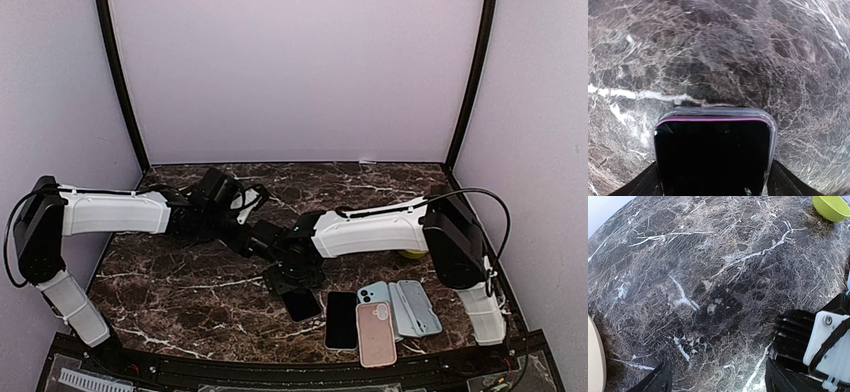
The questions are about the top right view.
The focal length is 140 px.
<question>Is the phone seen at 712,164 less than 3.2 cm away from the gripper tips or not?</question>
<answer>yes</answer>
